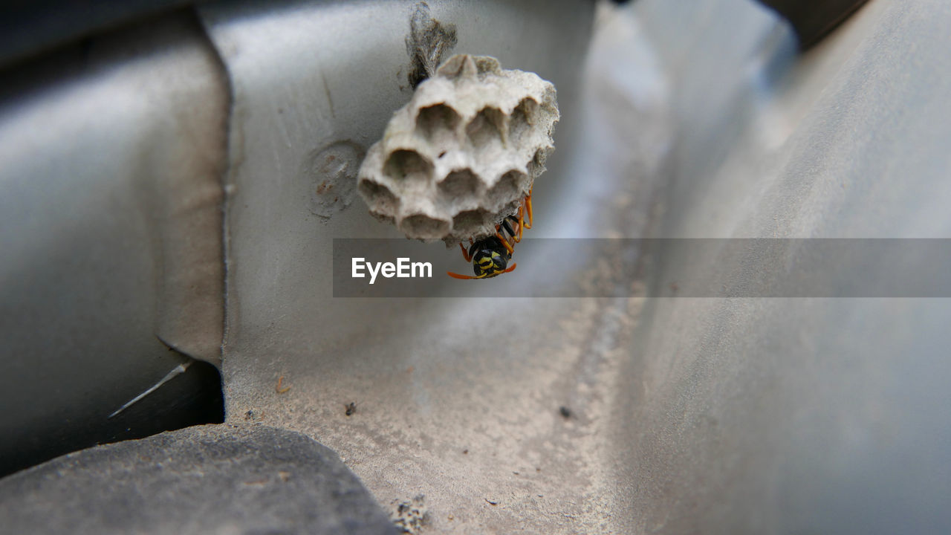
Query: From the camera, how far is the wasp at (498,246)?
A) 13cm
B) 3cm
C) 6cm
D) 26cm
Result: C) 6cm
